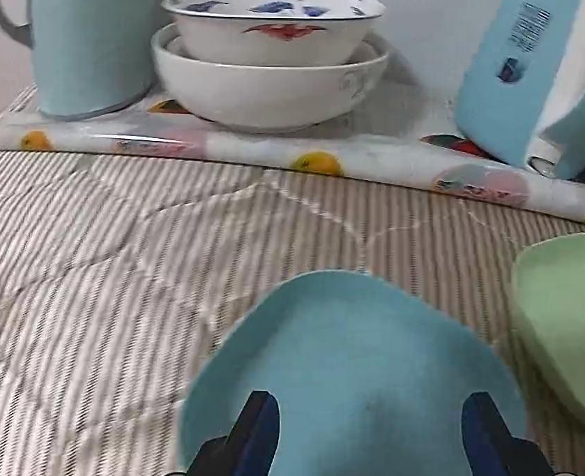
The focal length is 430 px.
Q: Point to the blue square plate.
A: (357, 408)
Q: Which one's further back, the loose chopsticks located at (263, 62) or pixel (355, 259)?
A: No loose chopsticks in this image
